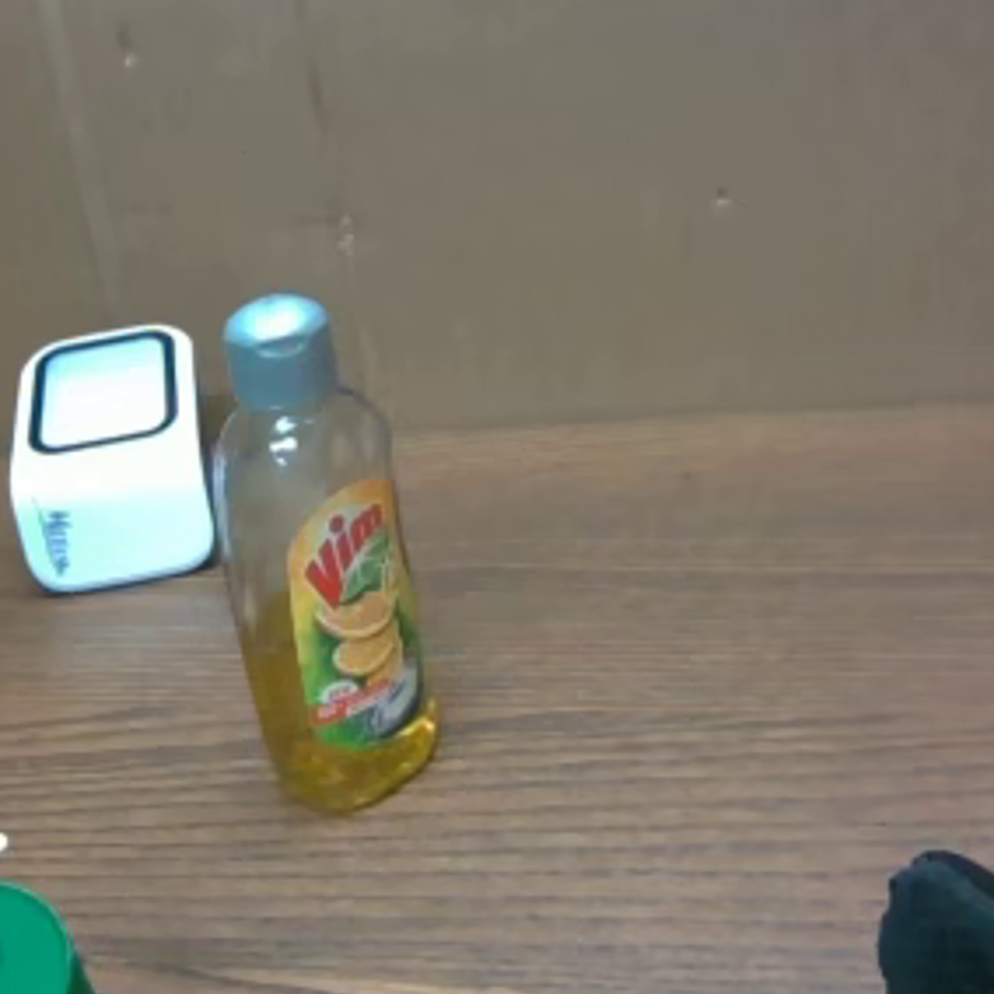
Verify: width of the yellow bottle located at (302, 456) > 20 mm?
yes
